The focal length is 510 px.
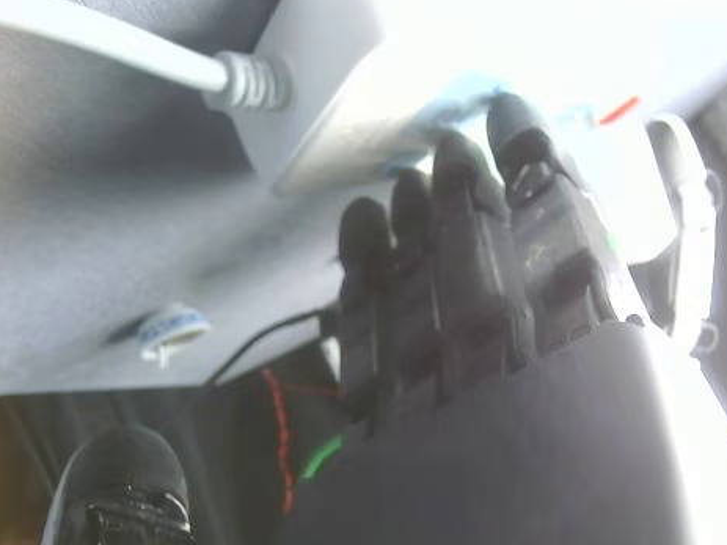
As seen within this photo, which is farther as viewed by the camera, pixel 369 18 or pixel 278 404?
pixel 278 404

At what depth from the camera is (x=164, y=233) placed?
226 millimetres

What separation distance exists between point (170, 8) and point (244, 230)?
5.74 inches

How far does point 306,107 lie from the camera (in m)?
0.129

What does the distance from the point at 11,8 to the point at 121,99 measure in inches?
1.74

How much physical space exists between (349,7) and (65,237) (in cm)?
13.6

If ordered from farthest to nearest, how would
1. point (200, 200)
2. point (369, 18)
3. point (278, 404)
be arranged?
point (278, 404), point (200, 200), point (369, 18)

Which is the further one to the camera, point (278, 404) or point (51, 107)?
point (278, 404)

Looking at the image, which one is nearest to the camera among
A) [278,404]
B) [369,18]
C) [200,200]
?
[369,18]

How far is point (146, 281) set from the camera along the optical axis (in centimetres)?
26.7

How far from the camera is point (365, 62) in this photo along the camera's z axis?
116 mm

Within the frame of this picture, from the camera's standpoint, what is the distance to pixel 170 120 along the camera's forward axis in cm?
15.9

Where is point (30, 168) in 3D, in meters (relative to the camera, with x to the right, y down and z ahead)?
(-0.090, -0.028, 0.151)

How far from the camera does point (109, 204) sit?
186 millimetres

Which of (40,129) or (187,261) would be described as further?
(187,261)

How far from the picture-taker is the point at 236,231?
0.261 meters

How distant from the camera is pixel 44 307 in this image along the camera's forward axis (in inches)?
9.40

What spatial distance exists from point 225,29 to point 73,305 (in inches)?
6.71

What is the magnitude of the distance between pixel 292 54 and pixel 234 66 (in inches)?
0.56

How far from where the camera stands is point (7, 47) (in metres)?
0.114

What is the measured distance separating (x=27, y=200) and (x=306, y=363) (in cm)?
65.3

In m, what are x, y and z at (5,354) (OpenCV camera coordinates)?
(-0.176, 0.041, 0.267)

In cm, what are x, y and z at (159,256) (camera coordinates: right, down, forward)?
(-9.3, -0.7, 24.7)
